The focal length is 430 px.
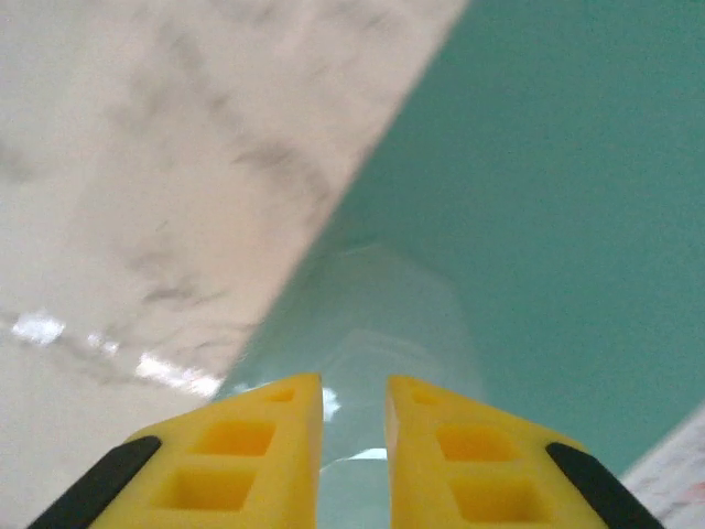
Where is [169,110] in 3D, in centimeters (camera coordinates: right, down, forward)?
(-4.0, -3.4, 9.5)

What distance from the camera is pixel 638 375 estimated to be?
15.5 centimetres

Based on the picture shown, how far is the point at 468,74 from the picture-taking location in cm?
10.7

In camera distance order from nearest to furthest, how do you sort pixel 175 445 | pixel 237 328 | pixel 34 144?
pixel 175 445 < pixel 34 144 < pixel 237 328

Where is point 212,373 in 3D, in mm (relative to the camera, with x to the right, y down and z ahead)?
(-38, 30, 117)

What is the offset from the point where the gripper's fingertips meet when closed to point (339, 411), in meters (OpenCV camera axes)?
(-0.004, 0.016, 0.036)

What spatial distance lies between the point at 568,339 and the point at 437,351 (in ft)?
0.153

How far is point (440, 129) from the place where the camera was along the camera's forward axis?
11.0 cm

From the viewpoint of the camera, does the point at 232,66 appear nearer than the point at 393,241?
Yes

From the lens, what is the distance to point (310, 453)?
7.2cm

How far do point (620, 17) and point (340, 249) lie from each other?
0.310ft

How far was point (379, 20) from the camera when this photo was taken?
98mm

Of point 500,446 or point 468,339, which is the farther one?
point 468,339

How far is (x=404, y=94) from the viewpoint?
105mm

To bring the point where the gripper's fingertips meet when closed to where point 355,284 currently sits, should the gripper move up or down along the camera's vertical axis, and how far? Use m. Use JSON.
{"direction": "up", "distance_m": 0.024}

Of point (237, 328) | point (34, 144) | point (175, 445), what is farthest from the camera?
point (237, 328)

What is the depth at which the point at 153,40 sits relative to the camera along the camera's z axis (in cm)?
9.0

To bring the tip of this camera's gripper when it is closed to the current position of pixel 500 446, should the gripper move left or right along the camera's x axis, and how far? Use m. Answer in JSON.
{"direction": "right", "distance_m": 0.022}

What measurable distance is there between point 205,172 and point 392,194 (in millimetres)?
47

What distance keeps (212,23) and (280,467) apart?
0.288 feet

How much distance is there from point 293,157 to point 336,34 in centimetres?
2.9

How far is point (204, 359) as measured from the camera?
11.6cm

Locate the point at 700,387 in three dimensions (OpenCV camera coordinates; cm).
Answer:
(13.5, 4.8, 16.4)

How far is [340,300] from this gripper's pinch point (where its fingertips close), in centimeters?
3.1

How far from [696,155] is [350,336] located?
0.388 ft

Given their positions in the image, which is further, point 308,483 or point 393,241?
point 393,241

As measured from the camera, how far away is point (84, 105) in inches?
3.56
